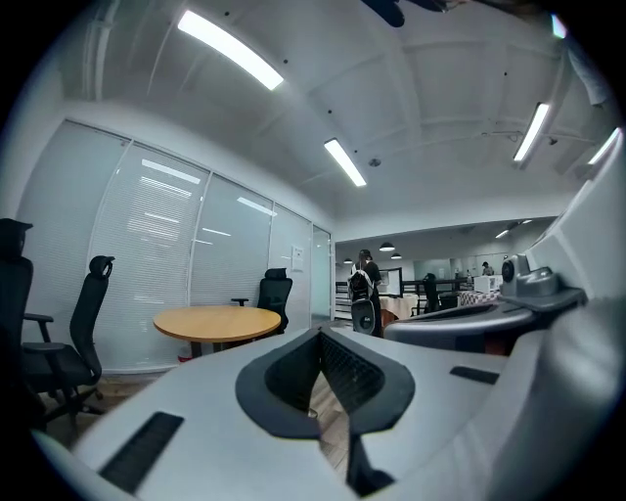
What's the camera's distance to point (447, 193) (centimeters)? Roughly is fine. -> It's 257 cm away.
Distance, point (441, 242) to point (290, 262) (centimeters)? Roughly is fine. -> Around 605 cm.
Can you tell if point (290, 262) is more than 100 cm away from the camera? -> Yes.
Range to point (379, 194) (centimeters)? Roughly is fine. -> The camera is 352 cm from point (379, 194).
